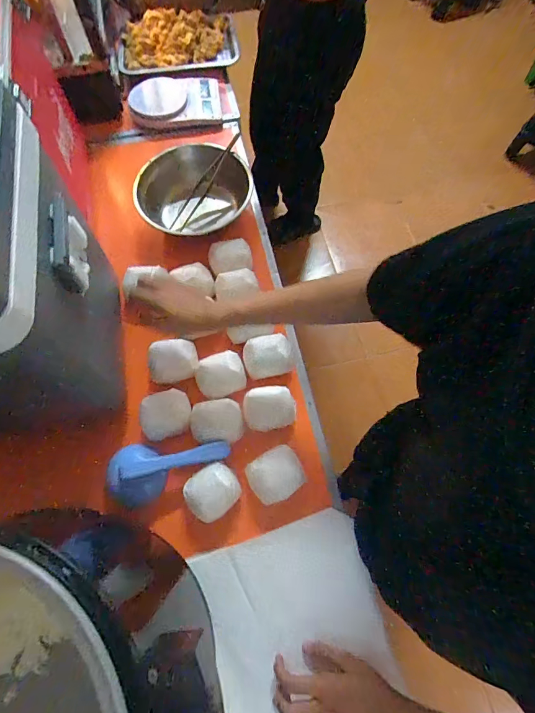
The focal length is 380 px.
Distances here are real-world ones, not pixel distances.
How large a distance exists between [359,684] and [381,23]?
4.425 ft

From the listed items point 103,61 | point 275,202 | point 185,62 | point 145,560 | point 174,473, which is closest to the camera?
point 145,560

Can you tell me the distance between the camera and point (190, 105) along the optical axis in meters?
0.887

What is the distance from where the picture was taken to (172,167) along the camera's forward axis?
2.613 ft

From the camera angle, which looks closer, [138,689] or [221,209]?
[138,689]

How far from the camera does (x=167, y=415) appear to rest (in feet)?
2.063

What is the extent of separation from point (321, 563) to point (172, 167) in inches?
31.15

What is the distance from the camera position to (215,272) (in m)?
0.732

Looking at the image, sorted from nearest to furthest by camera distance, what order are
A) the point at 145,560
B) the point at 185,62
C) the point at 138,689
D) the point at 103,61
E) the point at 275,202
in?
the point at 138,689, the point at 145,560, the point at 103,61, the point at 185,62, the point at 275,202

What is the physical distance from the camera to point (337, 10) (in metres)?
0.917

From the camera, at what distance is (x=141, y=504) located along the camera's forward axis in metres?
0.594

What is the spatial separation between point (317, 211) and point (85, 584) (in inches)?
67.96

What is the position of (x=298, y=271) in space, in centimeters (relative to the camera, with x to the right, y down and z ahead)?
(14.8, -41.1, 184.0)

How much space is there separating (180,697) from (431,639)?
270mm

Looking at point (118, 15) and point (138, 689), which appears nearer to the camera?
point (138, 689)

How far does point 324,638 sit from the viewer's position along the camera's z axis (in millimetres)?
526

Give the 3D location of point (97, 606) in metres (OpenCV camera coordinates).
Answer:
(-0.193, 0.283, 0.433)

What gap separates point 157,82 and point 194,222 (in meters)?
0.390

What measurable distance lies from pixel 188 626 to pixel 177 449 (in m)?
0.237

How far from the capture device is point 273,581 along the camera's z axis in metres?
0.568

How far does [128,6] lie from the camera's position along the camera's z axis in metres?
1.065

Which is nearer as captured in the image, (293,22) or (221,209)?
(221,209)

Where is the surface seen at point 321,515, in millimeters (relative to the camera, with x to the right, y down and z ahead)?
(84, 248, 596)
